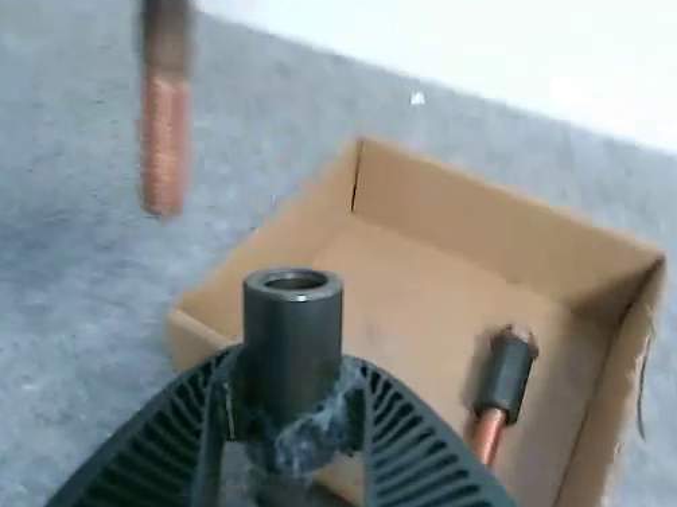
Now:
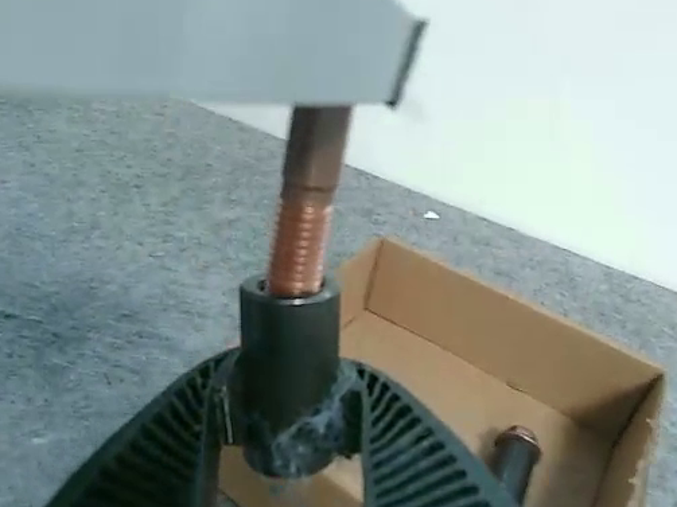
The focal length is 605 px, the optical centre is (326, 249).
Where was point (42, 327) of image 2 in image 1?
[19, 267]
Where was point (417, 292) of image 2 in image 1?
[405, 193]
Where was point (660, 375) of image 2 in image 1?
[660, 260]
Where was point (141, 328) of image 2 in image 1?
[121, 258]
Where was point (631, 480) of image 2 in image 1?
[629, 376]
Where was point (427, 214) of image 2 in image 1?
[412, 99]
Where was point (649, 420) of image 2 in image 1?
[649, 308]
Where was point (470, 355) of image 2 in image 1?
[464, 252]
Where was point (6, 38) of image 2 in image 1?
out of view
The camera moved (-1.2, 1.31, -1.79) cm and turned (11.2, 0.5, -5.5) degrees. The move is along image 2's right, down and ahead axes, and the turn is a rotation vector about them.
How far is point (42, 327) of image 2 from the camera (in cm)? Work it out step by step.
Same point in image 1: (19, 267)
Lens distortion: small
Corrected for the turn = (19, 267) rotated by (-11.2, -0.5, 5.5) degrees = (0, 357)
Disparity in x = 0 - 42 = -42 px
Pixels from centre = 0 - 326 = -326 px
Depth = (focal length * move right - pixels from centre * move ahead) / disparity = (605 * (-1.2) - (-326) * (-1.79)) / (-42) = (-726 - 583.54) / (-42) = -1309.54 / (-42) = 31.2 cm
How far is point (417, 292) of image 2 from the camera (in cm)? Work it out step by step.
Same point in image 1: (405, 193)
Lens distortion: small
Corrected for the turn = (405, 193) rotated by (-11.2, -0.5, 5.5) degrees = (399, 319)
Disparity in y = 319 - 292 = 27 px
Pixels from centre = 319 - 249 = 70 px
Depth = (focal length * move down - pixels from centre * move ahead) / disparity = (605 * 1.31 - 70 * (-1.79)) / 27 = (792.55 - (-125.3)) / 27 = 917.85 / 27 = 34.0 cm
